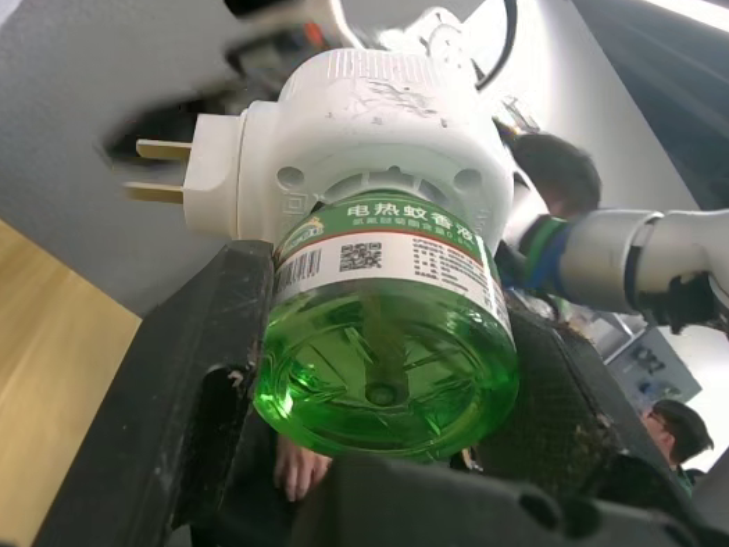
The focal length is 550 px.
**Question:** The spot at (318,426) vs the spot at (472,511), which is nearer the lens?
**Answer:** The spot at (472,511).

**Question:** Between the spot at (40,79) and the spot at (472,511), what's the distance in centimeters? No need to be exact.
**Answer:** About 65cm.

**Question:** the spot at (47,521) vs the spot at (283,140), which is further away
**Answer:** The spot at (283,140).

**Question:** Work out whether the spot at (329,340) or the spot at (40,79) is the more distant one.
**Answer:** The spot at (40,79).

